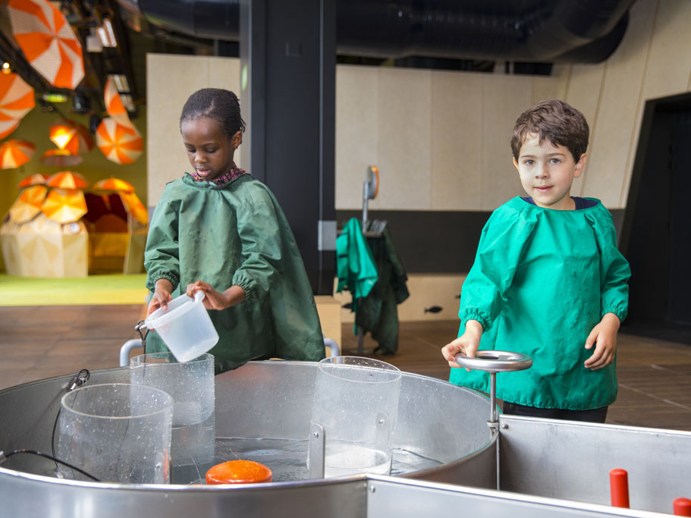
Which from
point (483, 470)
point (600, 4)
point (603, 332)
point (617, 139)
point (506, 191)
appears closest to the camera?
point (483, 470)

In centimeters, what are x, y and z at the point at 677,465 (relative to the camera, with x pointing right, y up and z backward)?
(37, -23, -75)

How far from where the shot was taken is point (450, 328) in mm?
6090

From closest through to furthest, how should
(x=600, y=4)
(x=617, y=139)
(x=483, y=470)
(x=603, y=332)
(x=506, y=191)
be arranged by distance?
(x=483, y=470), (x=603, y=332), (x=600, y=4), (x=617, y=139), (x=506, y=191)

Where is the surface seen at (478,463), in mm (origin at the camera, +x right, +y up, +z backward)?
(137, -211, -699)

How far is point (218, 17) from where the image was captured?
5.38 metres

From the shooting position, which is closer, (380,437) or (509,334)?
(380,437)

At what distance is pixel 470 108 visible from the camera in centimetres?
714

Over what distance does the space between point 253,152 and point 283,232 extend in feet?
8.31

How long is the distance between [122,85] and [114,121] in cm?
59

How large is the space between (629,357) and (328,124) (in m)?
2.58

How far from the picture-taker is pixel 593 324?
121 cm

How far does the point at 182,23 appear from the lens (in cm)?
542

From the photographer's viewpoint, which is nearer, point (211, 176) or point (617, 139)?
point (211, 176)

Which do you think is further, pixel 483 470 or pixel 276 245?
pixel 276 245

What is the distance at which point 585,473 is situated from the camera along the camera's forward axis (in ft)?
2.56

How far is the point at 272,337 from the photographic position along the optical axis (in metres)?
1.31

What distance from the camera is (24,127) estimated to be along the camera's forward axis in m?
13.8

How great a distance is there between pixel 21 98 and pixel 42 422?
25.7 ft

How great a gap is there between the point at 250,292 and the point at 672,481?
70cm

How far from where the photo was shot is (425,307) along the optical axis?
6.73m

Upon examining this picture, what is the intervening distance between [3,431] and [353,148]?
20.3ft

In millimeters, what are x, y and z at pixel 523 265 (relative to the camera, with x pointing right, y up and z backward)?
(321, -11, -1220)
